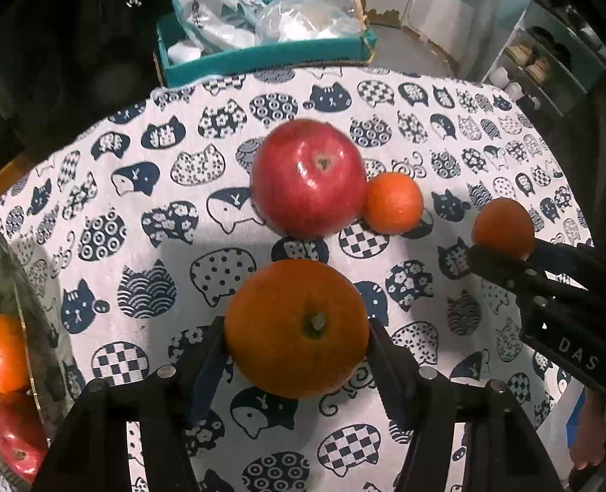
- i need the depth for the surface at 429,354
No need to be exact. Use a full sentence.
- Looking through the camera, the surface at 429,354 is about 15 centimeters away.
- How far away from the viewer does the surface at 307,460 sit? No need to be exact. Use a full sentence.
- Looking through the camera, the surface at 307,460 is about 12 centimeters away.
- Tell me the distance between the camera and the surface at 379,457. No need to be exact. Use a full sentence.
- The distance from the camera to the surface at 379,457 is 12 centimeters.
- what is distance of the surface at 368,241 to the camera
No need to be exact. Use a full sentence.
- The camera sees the surface at 368,241 at a depth of 18 centimeters.
- Quick one: depth of the surface at 251,338? No need to be exact. Use a full sentence.
- The camera sees the surface at 251,338 at a depth of 9 centimeters.
- Work out which of the surface at 401,229 and the surface at 227,444 is closer to the camera. Use a full sentence.
- Out of the surface at 401,229 and the surface at 227,444, closest to the camera is the surface at 227,444.
